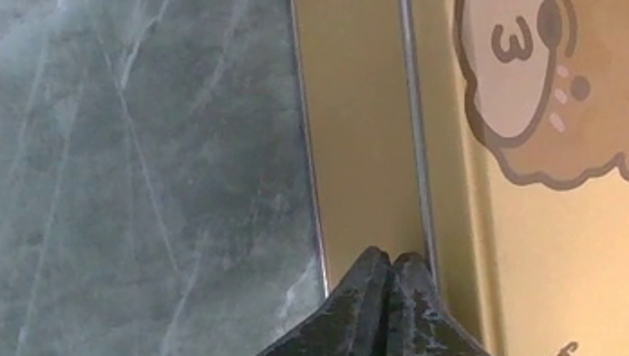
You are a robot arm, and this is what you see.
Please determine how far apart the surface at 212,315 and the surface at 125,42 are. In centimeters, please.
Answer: Around 6 cm.
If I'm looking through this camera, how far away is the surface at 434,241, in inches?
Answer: About 5 in.
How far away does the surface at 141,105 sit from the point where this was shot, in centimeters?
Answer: 16 cm or so.
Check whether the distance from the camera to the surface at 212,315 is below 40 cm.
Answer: yes
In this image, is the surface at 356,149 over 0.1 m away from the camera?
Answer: yes
